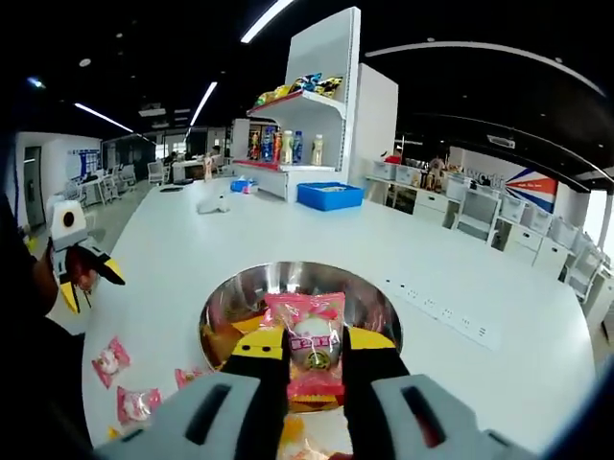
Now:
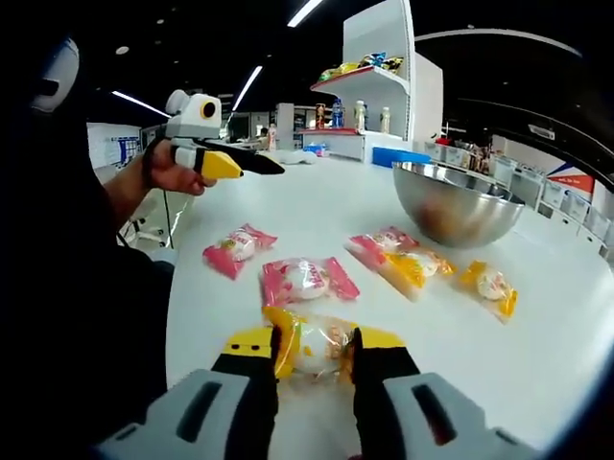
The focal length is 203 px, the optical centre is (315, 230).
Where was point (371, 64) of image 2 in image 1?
[302, 88]
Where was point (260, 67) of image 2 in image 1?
[215, 83]
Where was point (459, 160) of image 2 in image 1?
[409, 179]
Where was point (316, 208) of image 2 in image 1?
[177, 308]
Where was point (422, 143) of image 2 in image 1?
[371, 162]
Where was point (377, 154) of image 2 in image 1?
[301, 192]
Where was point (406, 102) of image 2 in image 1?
[341, 127]
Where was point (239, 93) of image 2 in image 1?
[196, 108]
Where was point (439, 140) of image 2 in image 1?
[390, 158]
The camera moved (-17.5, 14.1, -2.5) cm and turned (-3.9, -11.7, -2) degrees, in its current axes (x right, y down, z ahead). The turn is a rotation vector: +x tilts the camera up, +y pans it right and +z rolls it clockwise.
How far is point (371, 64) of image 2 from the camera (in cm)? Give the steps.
In image 1: (302, 88)
Lens distortion: too large to triangulate
Depth by eye ≈ 77.6 cm
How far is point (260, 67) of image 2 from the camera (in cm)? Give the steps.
In image 1: (215, 83)
Lens distortion: too large to triangulate
Depth by eye ≈ 331.1 cm
